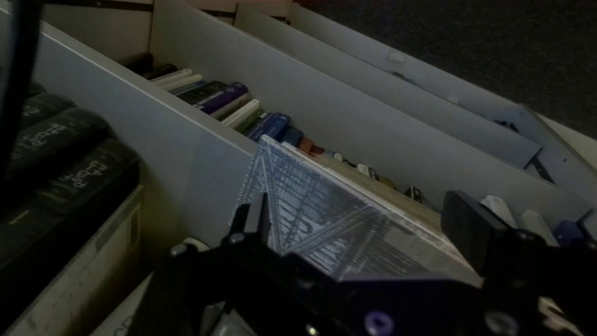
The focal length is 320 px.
Query: Point <166, 26> — depth (m)?
Result: 0.745 m.
Query: Pick the nearer of the thin grey-blue book at <317, 214> and point <486, 22>.
Result: The thin grey-blue book at <317, 214>.
Query: Checking: how far is point <320, 143> from the thin grey-blue book at <317, 214> (m)?
Result: 0.486 m.
Query: Please tell me the depth of point <595, 197> as seen from the camera. [m]
Result: 0.547 m.
Query: From where the camera stands, is point <320, 143> or point <35, 221> closer?
Result: Point <35, 221>.
Query: I'd like to know the distance between point <299, 13> and point <166, 26>. [m]
Result: 0.736 m.
Query: Find the distance between point <299, 13> and the camera. [m]
Result: 1.329 m.
